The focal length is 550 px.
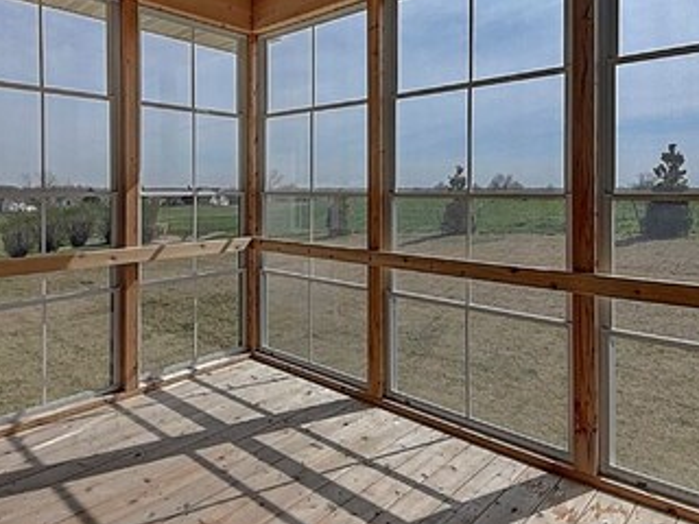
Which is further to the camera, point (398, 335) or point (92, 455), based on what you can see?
point (398, 335)

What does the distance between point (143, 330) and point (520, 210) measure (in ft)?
7.99

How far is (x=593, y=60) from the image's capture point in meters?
2.49

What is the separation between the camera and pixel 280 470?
278cm

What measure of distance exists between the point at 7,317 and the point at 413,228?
2.35 meters

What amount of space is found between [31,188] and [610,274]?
9.83 feet

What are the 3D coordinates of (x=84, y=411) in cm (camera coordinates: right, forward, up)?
(-159, 330, -86)

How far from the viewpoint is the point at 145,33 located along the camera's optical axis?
3.37 meters

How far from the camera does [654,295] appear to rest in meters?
2.45

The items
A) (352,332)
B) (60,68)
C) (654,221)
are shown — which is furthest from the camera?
(352,332)

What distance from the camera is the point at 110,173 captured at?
332 cm

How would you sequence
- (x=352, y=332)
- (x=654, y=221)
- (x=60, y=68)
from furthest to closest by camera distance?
(x=352, y=332) → (x=60, y=68) → (x=654, y=221)

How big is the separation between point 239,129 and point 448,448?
8.61ft

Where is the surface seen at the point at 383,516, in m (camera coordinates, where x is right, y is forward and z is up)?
(0.12, 2.47, -1.02)

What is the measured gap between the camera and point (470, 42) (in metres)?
2.98

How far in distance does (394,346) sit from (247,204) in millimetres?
1573

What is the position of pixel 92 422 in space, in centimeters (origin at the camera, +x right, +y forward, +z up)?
(-148, 319, -89)

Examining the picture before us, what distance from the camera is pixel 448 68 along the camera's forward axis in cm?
310

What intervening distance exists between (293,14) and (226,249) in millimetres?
1759

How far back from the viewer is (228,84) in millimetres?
4023

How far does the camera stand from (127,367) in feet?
11.5

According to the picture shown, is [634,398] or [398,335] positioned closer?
[634,398]

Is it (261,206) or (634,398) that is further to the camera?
(261,206)
